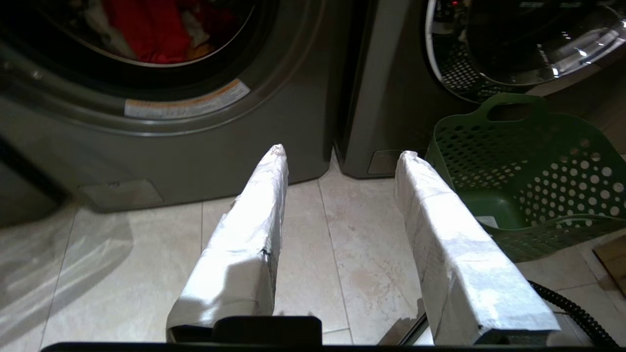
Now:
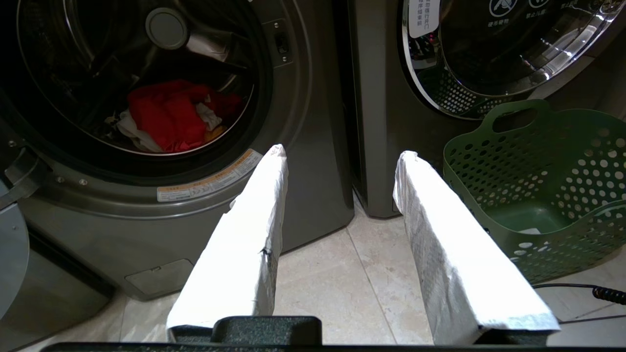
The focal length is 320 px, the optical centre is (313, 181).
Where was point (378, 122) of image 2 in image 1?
[378, 82]
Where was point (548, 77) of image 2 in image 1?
[556, 75]
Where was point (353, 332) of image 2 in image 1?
[304, 279]
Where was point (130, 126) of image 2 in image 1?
[101, 19]
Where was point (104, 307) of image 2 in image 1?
[52, 211]
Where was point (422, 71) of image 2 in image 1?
[436, 36]
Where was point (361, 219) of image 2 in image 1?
[334, 174]
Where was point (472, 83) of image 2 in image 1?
[482, 64]
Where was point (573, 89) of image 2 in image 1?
[571, 92]
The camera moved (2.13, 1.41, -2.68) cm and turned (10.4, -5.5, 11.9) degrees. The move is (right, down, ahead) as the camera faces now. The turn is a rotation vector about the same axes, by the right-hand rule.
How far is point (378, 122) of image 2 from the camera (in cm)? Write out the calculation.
Match in image 1: (378, 82)
Lens distortion: small
Without the rotation = (378, 82) rotated by (-10.4, 5.5, -11.9) degrees = (391, 127)
Shift in x = 391 - 378 = 13 px
Pixels from centre = 391 - 313 = 78 px
Depth = (focal length · move right - pixels from centre · move ahead) / shift = (320 · 2.13 - 78 · (-2.68)) / 13 = (681.6 - (-209.04)) / 13 = 890.64 / 13 = 68.5 cm
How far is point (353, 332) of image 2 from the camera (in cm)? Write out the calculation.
Match in image 1: (304, 279)
Lens distortion: small
Without the rotation = (304, 279) rotated by (-10.4, 5.5, -11.9) degrees = (364, 344)
Shift in y = 344 - 332 = 12 px
Pixels from centre = 344 - 181 = 163 px
Depth = (focal length · move down - pixels from centre · move ahead) / shift = (320 · 1.41 - 163 · (-2.68)) / 12 = (451.2 - (-436.84)) / 12 = 888.04 / 12 = 74.0 cm
